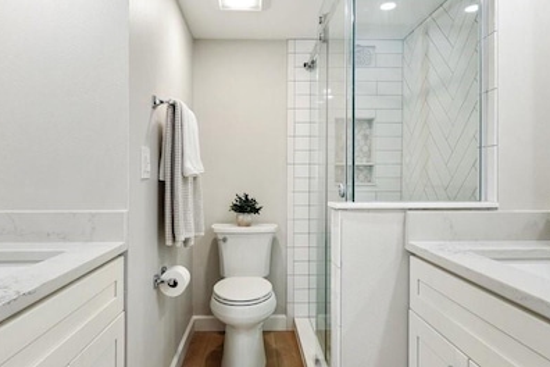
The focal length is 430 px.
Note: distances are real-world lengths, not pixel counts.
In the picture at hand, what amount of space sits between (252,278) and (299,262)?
624mm

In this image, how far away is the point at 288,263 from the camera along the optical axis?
3258mm

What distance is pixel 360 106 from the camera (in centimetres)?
178

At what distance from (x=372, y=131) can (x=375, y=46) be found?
339mm

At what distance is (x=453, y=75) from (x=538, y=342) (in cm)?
125

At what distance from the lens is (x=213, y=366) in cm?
260

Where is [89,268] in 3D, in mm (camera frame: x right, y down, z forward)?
(-527, 245, 1209)

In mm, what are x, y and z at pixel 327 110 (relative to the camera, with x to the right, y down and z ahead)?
(296, -408, 2520)

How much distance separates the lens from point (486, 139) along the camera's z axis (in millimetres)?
1636

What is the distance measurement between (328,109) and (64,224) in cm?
152

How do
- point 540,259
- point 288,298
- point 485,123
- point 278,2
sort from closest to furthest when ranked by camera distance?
point 540,259
point 485,123
point 278,2
point 288,298

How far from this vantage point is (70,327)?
3.53 ft

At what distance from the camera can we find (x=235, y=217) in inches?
129

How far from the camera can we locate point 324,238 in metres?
2.44

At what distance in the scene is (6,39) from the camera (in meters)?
1.54

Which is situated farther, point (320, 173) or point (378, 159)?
point (320, 173)

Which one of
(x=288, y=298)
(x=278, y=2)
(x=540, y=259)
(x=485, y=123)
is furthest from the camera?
(x=288, y=298)

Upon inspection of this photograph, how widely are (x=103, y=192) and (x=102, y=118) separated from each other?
0.26 m

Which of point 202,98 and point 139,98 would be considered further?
point 202,98

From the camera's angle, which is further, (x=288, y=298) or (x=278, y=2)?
(x=288, y=298)

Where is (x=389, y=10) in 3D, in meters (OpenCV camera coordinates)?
(0.47, -0.70, 1.85)

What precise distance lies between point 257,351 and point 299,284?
34.9 inches

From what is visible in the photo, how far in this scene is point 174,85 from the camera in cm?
250
